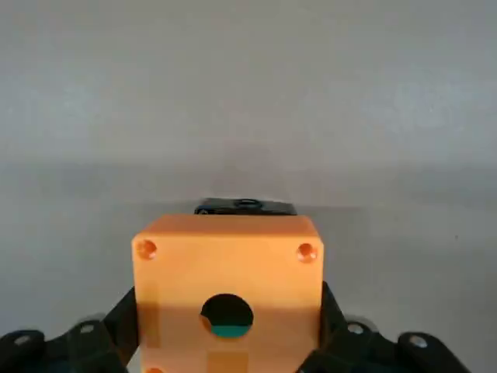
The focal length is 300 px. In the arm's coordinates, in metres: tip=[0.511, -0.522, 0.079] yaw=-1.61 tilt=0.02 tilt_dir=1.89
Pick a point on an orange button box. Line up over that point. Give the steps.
Orange button box: at (227, 292)
Spot straight below the gripper: (233, 288)
Gap right in the picture ≈ 0.000 m
Gap up in the picture ≈ 0.015 m
Picture right, in the arm's axes = (cos(yaw), sin(yaw)) = (cos(-1.61), sin(-1.61)) = (-0.039, -0.999)
Picture up, in the arm's axes = (-sin(yaw), cos(yaw)) = (0.999, -0.039)
Move = gap right × picture right + gap up × picture up = 0.000 × (-0.039, -0.999) + 0.015 × (0.999, -0.039) = (0.015, -0.001) m
Target = tip + move = (0.511, -0.522) + (0.015, -0.001) = (0.526, -0.523) m
Distance to move = √(0.015² + (-0.001)²) = 0.015 m
Lined up before moving (within 0.02 m)? 0.015 < 0.02, so yes
